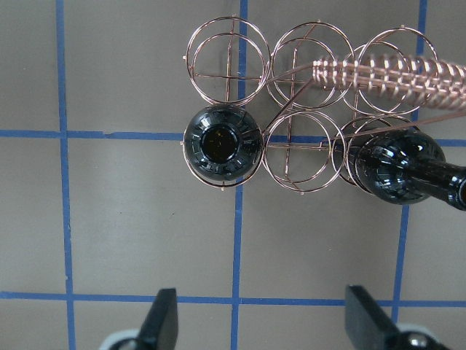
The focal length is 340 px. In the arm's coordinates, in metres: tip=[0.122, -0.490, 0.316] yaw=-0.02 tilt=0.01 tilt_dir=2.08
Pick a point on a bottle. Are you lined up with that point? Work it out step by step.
Bottle: at (222, 138)
Going straight down, the gripper lands at: (245, 197)
Error right in the image ~ -0.019 m
Error up in the image ~ 0.078 m
Image right, in the arm's axes = (cos(yaw), sin(yaw)) = (cos(-0.02), sin(-0.02)) = (1.000, -0.020)
Image up, in the arm's axes = (-sin(yaw), cos(yaw)) = (0.020, 1.000)
Move = error right * image right + error up * image up = -0.019 * (1.000, -0.020) + 0.078 * (0.020, 1.000) = (-0.017, 0.078) m
Target = tip + move = (0.122, -0.490) + (-0.017, 0.078) = (0.105, -0.412) m
Distance to move = sqrt((-0.017)**2 + 0.078**2) = 0.080 m
Lined up (within 0.02 m)? 0.080 >= 0.02, so no
